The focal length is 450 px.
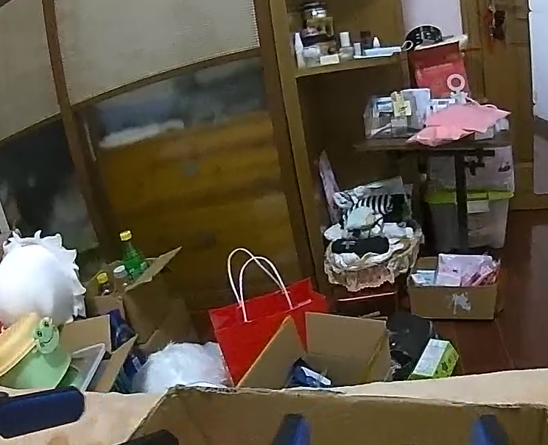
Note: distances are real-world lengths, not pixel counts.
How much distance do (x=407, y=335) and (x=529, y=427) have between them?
826 mm

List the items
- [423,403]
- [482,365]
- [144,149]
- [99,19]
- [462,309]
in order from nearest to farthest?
[423,403] → [482,365] → [462,309] → [99,19] → [144,149]

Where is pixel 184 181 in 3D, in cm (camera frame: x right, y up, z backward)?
(-28.9, 13.7, -144.4)

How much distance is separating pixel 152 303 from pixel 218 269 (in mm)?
404

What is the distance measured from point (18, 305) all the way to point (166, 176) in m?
0.687

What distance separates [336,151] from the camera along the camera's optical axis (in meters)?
1.441

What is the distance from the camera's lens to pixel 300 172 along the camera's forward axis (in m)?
1.251

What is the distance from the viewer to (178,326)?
1228mm

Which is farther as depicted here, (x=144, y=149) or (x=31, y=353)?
(x=144, y=149)

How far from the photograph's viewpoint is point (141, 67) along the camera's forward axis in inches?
48.97

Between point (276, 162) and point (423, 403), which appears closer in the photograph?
point (423, 403)

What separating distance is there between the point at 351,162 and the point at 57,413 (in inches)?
52.33

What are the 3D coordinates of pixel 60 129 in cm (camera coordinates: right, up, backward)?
(-77.0, 35.4, -147.0)

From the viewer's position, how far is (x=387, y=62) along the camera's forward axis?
1.191 metres

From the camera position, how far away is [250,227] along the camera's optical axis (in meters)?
1.440

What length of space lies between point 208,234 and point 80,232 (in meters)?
0.548

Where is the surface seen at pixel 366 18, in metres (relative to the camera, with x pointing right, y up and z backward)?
(0.246, 0.645, -1.303)

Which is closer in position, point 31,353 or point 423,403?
point 423,403

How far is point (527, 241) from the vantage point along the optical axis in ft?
5.019

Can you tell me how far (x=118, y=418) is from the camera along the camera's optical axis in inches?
16.90

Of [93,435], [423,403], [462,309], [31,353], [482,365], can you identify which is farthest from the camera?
[462,309]

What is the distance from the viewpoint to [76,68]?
4.215ft

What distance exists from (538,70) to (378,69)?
77.3 cm
